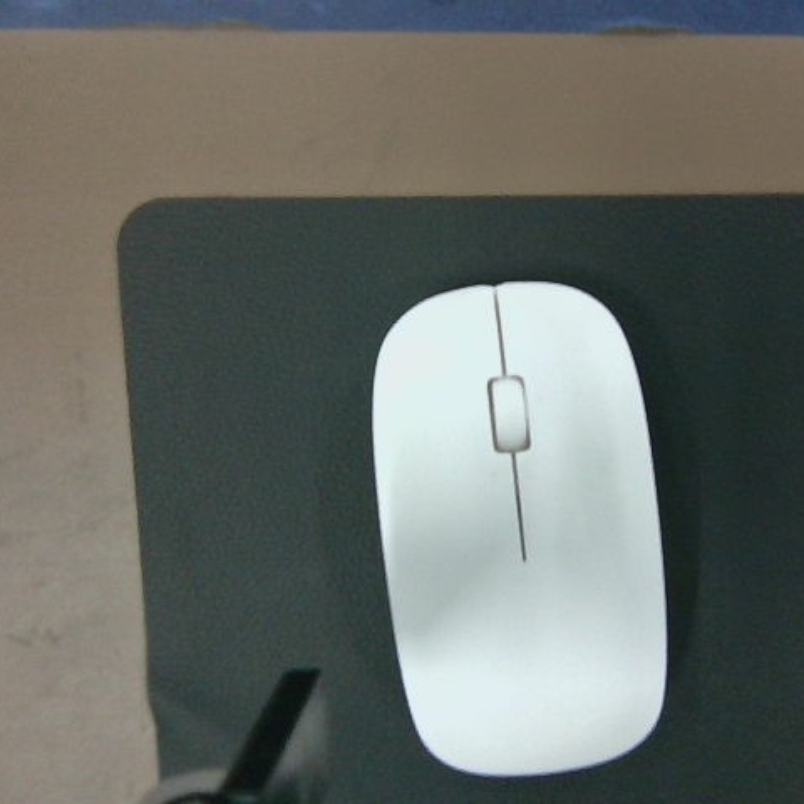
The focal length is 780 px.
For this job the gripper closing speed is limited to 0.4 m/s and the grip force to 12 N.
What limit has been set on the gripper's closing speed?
0.4 m/s

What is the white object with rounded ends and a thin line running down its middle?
A computer mouse

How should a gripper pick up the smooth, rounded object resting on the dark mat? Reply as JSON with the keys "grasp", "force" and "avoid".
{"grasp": "across the two long sides", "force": "gentle", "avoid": "pressing on the top buttons or wheel"}

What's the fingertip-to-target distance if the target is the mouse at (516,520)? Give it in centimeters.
3

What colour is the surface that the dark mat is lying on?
Tan or light brown

